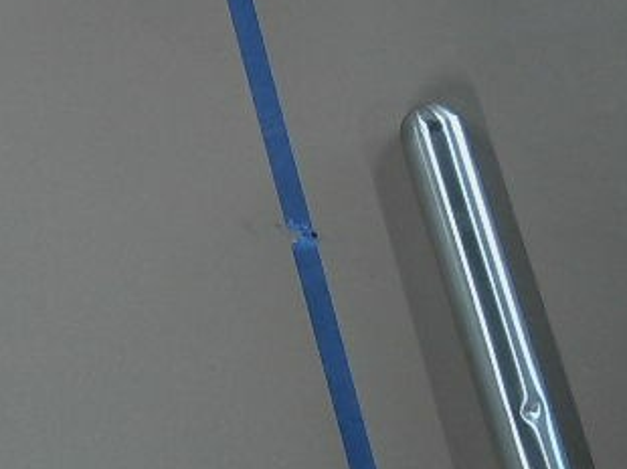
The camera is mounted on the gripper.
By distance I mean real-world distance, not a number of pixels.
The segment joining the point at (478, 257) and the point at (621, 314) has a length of 2.5 inches.
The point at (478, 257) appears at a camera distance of 14.1 inches.
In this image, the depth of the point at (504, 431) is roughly 14.1 inches.
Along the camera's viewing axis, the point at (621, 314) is 14.8 inches out.
